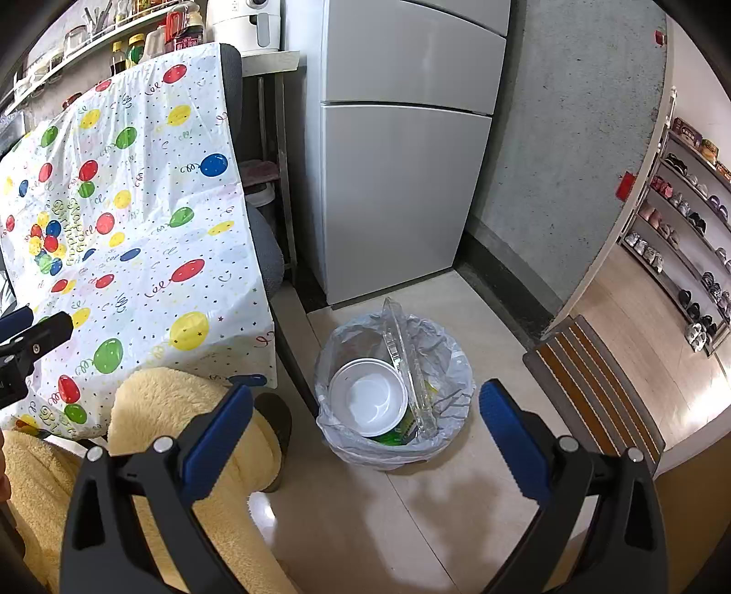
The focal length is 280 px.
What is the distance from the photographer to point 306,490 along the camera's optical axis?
543 mm

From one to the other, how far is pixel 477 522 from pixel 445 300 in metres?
0.71

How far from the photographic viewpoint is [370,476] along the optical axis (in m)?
0.57

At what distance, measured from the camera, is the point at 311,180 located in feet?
2.09

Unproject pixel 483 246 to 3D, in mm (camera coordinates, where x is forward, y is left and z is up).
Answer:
(966, -438, 228)

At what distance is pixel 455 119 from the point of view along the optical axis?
0.57 metres

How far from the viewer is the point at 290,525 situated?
1.590 feet

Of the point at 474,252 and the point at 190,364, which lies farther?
the point at 474,252

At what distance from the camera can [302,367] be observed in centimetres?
75.6

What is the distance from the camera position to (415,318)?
528 mm

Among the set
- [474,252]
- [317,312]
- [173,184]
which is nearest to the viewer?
[173,184]

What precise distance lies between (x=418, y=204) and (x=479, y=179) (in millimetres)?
328

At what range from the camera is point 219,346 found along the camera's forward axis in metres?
0.28

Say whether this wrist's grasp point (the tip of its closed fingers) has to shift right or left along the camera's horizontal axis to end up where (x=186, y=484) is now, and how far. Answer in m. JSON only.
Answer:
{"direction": "left", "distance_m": 0.049}

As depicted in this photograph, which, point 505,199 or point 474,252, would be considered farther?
point 474,252

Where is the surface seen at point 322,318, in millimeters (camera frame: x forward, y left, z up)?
(871, 131, -31)

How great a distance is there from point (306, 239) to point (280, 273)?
524mm

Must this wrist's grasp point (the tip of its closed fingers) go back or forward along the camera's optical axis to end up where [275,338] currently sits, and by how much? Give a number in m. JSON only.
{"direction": "forward", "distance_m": 0.210}

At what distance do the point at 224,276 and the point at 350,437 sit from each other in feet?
0.96

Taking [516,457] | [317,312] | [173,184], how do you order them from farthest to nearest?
[317,312]
[173,184]
[516,457]

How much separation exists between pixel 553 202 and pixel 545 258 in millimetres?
179

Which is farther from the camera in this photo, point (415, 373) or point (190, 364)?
point (415, 373)

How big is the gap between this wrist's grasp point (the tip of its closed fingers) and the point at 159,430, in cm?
19.1

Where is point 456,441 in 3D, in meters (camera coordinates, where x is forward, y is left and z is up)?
(0.639, -0.233, -0.340)

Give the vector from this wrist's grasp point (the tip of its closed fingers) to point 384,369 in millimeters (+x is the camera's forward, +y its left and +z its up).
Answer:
(411, -37, -82)

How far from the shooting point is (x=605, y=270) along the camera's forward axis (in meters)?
1.18

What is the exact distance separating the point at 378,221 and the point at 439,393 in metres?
0.46
